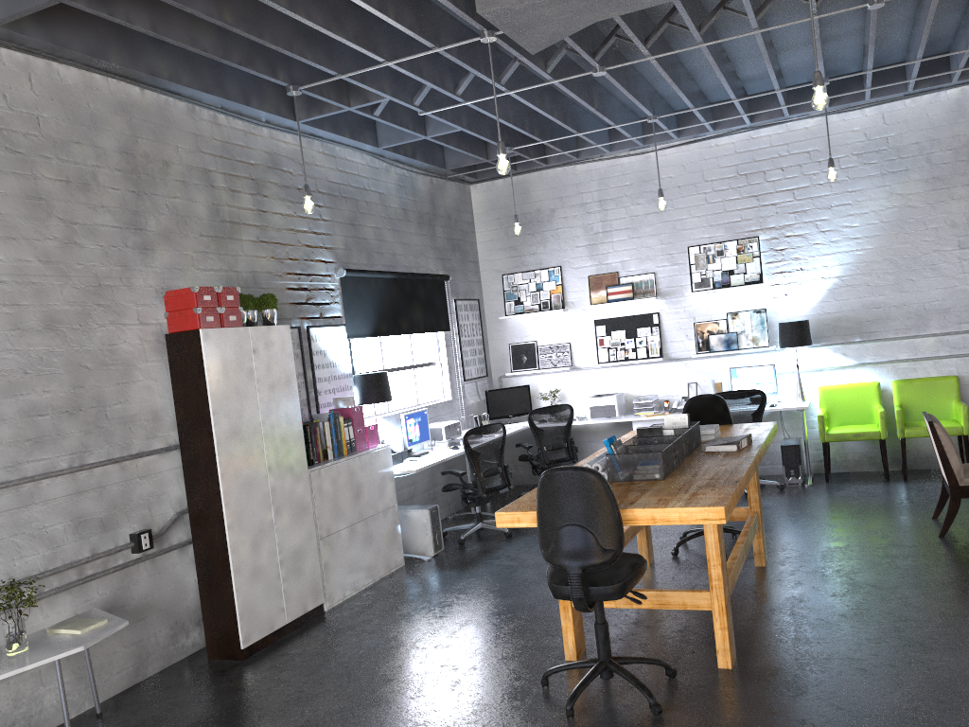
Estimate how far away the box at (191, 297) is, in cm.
520.7
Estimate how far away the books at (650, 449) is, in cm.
496.7
